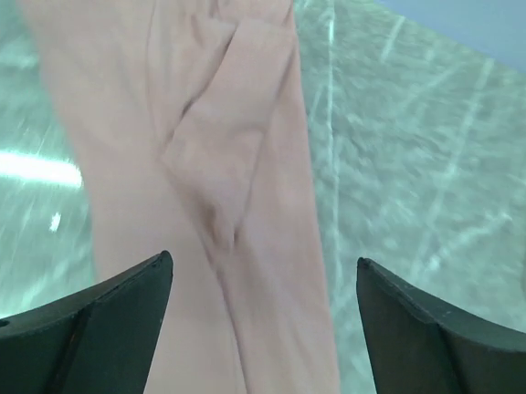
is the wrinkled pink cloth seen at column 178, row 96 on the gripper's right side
no
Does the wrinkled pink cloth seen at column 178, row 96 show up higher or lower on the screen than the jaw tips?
higher
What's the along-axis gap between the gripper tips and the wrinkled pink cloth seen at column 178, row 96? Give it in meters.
0.196 m
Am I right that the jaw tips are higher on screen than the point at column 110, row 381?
yes
